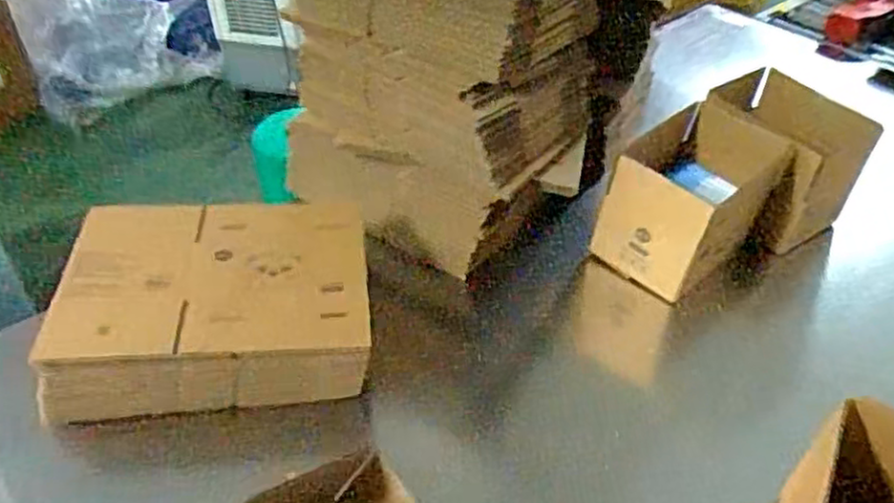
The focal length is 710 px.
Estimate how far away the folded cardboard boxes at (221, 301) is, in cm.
96.9
